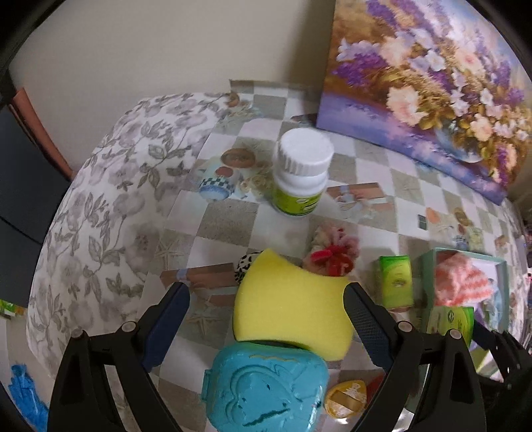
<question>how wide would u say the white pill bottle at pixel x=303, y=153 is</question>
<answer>5.6 cm.</answer>
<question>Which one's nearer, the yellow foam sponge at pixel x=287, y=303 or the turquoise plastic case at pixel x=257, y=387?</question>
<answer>The turquoise plastic case.</answer>
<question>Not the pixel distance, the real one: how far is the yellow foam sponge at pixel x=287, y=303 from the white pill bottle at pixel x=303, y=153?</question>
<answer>12.3 cm.</answer>
